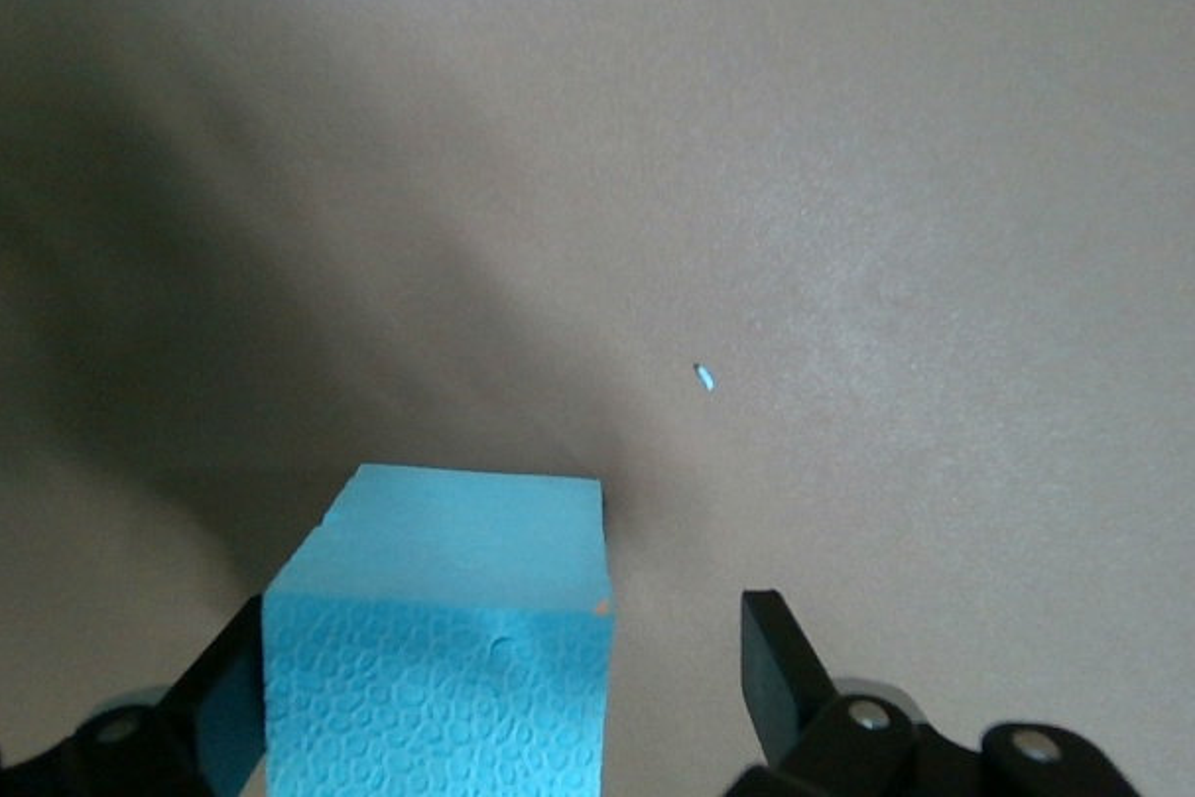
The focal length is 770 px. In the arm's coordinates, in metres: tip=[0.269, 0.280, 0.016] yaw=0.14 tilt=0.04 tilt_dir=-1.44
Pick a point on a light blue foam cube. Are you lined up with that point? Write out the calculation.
Light blue foam cube: at (445, 658)
Going straight down, the gripper lands at: (519, 605)
Offset right in the picture: about -0.009 m
Offset up in the picture: about 0.013 m, after correcting for the viewing angle (in raw pixels, the point is below the landing spot)
Picture right, in the arm's axes = (cos(yaw), sin(yaw)) = (cos(0.14), sin(0.14)) = (0.990, 0.140)
Picture up, in the arm's axes = (-sin(yaw), cos(yaw)) = (-0.140, 0.990)
Move = offset right * picture right + offset up * picture up = -0.009 * (0.990, 0.140) + 0.013 * (-0.140, 0.990) = (-0.011, 0.012) m
Goal = tip + move = (0.269, 0.280) + (-0.011, 0.012) = (0.258, 0.292) m
Length of the move = sqrt((-0.011)^2 + 0.012^2) = 0.016 m
Lined up (within 0.02 m)? 0.016 < 0.02, so yes
